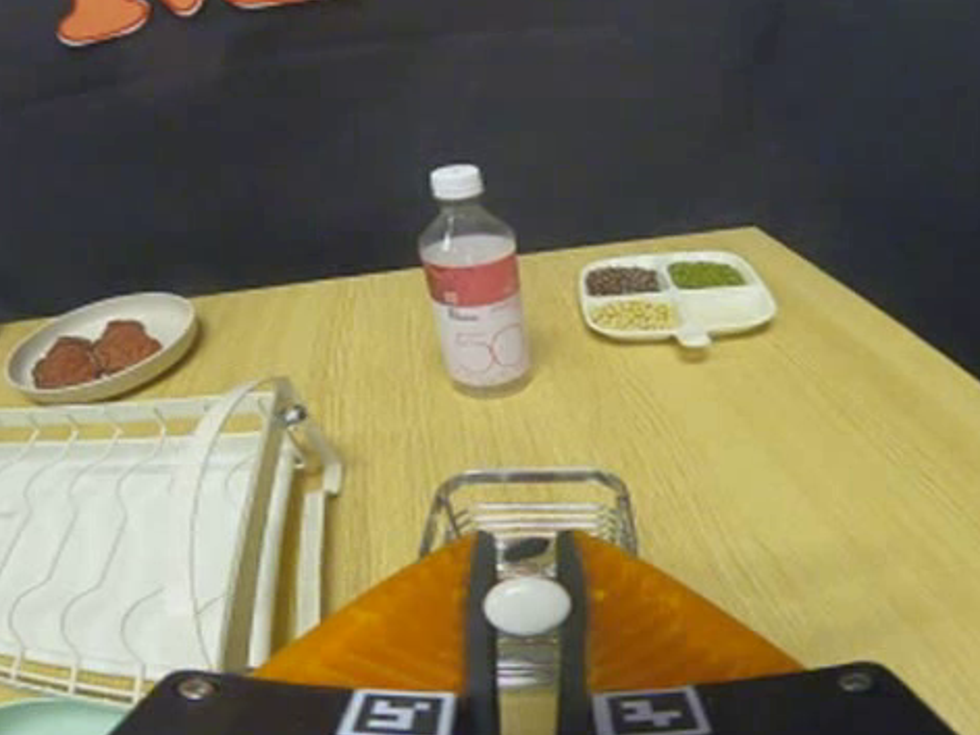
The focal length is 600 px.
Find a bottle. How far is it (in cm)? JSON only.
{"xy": [473, 273], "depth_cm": 34.7}
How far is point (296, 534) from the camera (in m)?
0.290
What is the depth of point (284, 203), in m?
0.537
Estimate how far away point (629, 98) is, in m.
0.537
